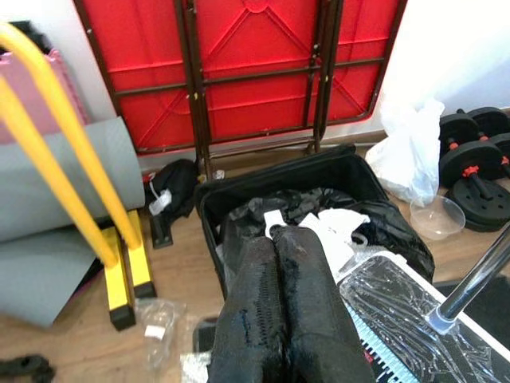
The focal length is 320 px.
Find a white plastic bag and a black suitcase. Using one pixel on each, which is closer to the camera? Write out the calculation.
White plastic bag: at (404, 159), depth ~ 114.6 cm
Black suitcase: at (337, 169), depth ~ 94.2 cm
Compare the depths: 94.2 < 114.6
Closer: black suitcase
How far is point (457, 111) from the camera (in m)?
1.407
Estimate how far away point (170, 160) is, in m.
1.204
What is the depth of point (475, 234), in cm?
109.9
